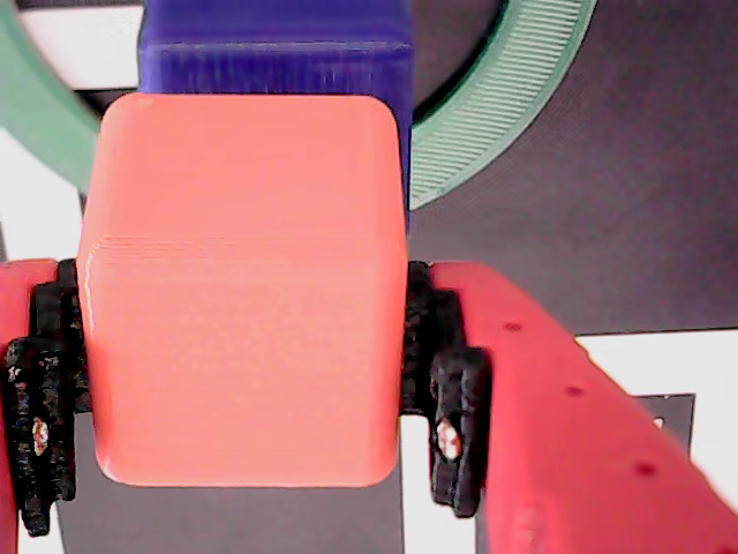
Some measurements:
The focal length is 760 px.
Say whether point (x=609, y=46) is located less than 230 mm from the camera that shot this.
Yes.

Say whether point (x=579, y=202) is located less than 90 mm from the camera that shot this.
No.

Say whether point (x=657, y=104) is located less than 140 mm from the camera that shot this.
Yes.

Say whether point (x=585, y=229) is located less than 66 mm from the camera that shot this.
No.

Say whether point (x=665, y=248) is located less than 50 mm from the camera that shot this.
No.

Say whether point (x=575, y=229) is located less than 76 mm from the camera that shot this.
No.

